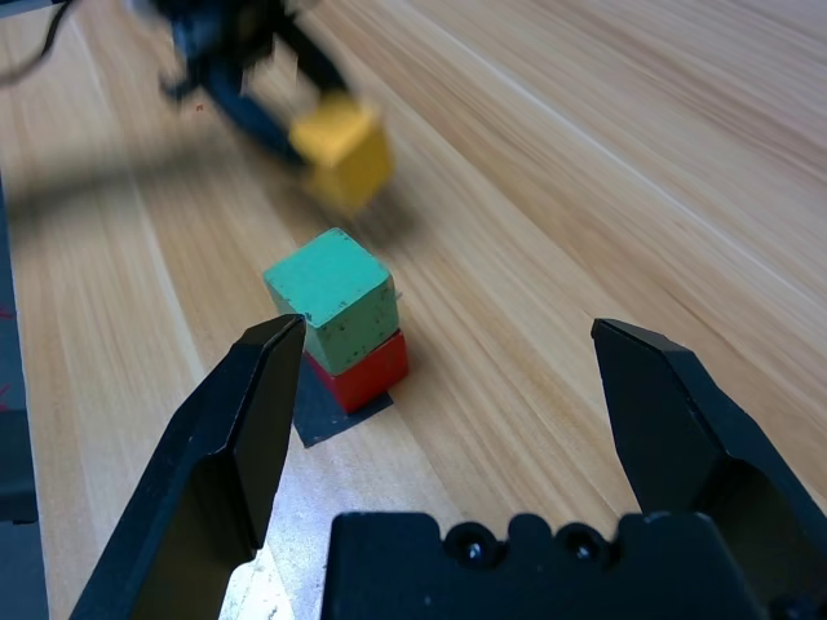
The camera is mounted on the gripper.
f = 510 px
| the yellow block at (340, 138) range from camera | 26 cm. |
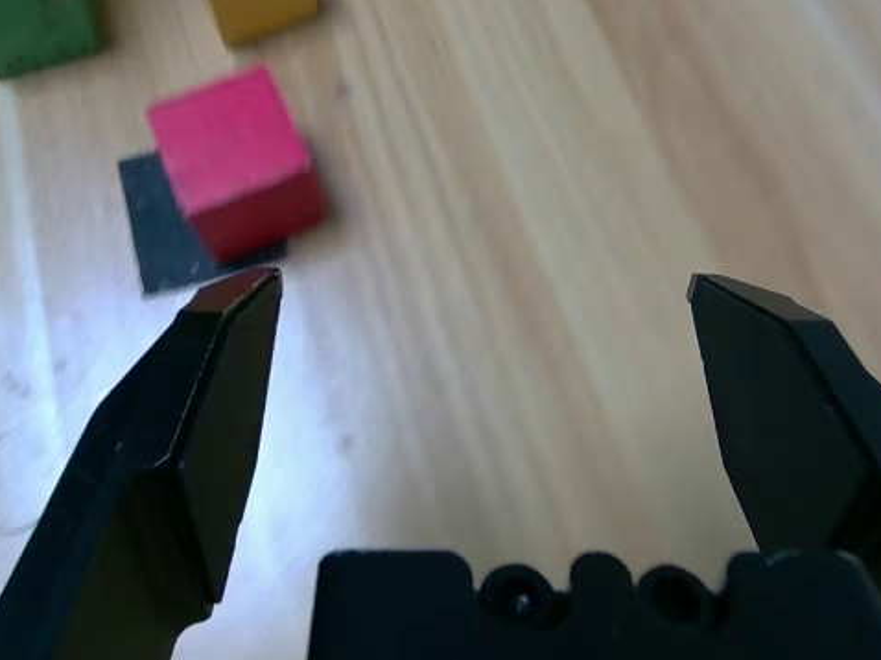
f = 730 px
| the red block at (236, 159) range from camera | 21 cm. |
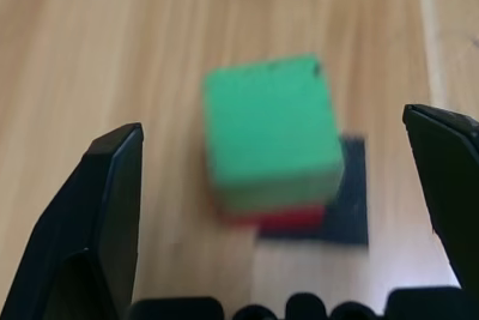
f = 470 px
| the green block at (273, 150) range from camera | 15 cm. |
